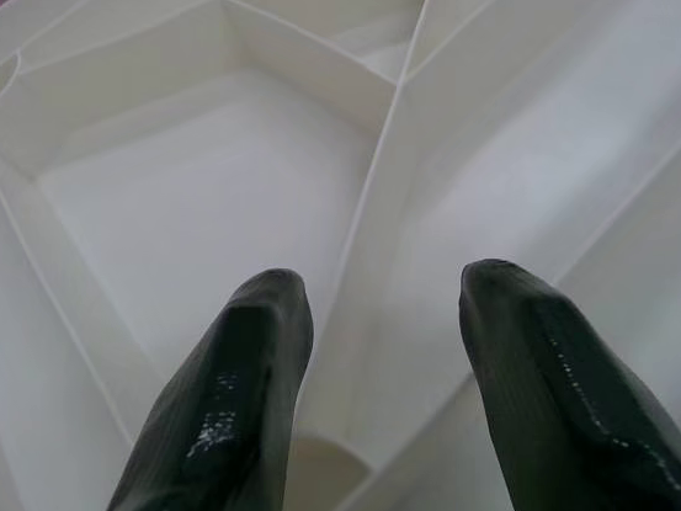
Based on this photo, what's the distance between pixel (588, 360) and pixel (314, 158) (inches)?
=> ~4 inches
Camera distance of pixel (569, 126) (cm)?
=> ~15 centimeters
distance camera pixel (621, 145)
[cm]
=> ~14 centimeters
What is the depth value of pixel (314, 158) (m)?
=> ~0.16 meters
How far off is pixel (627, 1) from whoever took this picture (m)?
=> ~0.16 meters
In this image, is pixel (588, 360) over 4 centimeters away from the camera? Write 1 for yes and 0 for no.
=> 1
